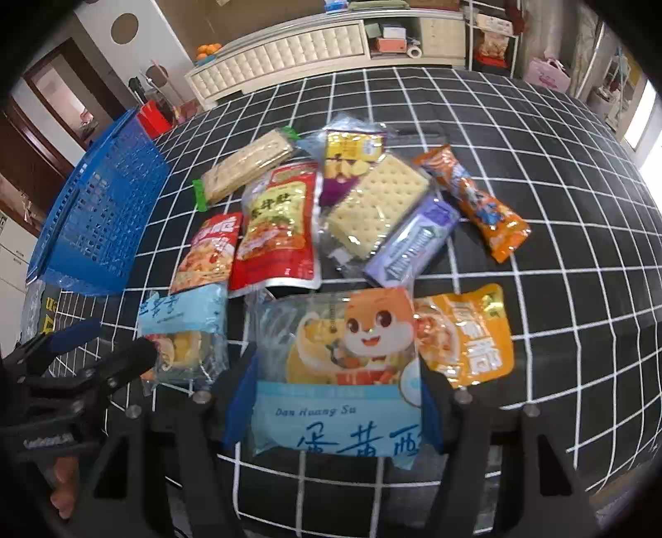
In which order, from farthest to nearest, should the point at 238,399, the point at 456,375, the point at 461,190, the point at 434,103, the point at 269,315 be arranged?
the point at 434,103, the point at 461,190, the point at 456,375, the point at 269,315, the point at 238,399

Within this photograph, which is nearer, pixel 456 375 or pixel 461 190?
pixel 456 375

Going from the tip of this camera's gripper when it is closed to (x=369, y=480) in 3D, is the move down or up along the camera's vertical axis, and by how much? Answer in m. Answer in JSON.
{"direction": "down", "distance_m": 0.083}

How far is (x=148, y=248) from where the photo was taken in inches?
9.48

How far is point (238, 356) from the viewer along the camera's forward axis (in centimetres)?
16.6

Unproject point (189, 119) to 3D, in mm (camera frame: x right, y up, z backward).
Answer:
(-291, 329, -377)

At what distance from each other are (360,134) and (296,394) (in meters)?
0.199

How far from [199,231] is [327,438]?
0.206 metres

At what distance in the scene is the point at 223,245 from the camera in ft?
0.622

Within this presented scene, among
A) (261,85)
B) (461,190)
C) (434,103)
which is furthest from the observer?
(261,85)

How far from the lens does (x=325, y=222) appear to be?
0.176 meters

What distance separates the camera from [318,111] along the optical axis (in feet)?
0.867

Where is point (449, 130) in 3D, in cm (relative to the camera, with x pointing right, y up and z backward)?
(12.1, 15.5, -20.7)

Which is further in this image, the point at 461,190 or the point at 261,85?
the point at 261,85

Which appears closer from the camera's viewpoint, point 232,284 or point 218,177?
point 232,284

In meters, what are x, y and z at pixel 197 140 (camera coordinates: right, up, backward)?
(-0.212, 0.222, -0.315)

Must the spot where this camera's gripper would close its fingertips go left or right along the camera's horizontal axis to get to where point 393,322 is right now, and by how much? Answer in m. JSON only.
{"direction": "right", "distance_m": 0.022}

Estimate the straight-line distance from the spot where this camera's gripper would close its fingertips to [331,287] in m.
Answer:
0.053

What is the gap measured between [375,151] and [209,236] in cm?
15.4

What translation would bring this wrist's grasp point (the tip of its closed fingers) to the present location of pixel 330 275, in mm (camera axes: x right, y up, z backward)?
(-2, 41, -45)

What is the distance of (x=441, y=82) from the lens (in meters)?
0.251

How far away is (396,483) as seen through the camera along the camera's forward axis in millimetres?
112

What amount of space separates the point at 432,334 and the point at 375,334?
2.59 inches

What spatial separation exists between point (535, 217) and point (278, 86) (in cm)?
41.6

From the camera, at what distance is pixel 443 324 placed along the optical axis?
14.1 centimetres

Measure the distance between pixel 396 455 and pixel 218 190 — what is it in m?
0.257

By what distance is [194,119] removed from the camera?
0.369m
